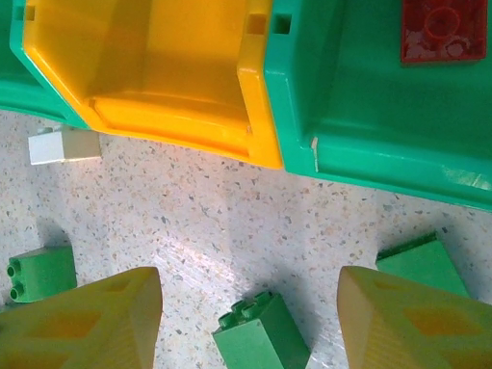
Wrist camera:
1. If someone named the wrong side of the green brick at column 261, row 333 for the white brick at column 64, row 144 from the camera's view, which side would the error say: left or right?
right
2. If this image were projected onto a thin translucent screen, which side of the white brick at column 64, row 144 would the green brick at column 261, row 333 seem to be on, right or left, to someone standing beside the projector?
right
3. Rotating the picture 90 degrees counterclockwise, which would sit farther left, the green brick at column 261, row 333 or the white brick at column 64, row 144?
the white brick
